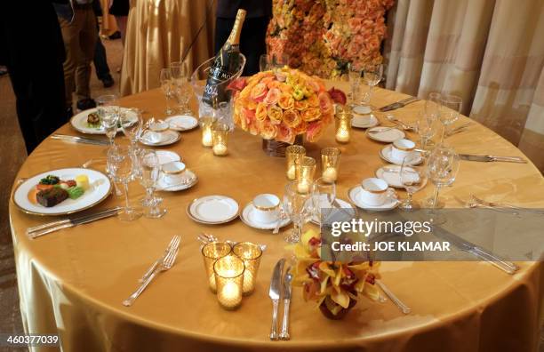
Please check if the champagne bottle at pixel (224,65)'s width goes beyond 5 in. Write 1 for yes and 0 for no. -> 0
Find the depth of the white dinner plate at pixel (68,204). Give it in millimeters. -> 1776 mm
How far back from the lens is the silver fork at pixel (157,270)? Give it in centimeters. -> 157.7 cm
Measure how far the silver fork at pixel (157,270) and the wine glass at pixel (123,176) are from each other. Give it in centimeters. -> 31.7 cm
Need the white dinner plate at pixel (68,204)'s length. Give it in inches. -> 9.8 in
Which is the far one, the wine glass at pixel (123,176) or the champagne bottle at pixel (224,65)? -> The champagne bottle
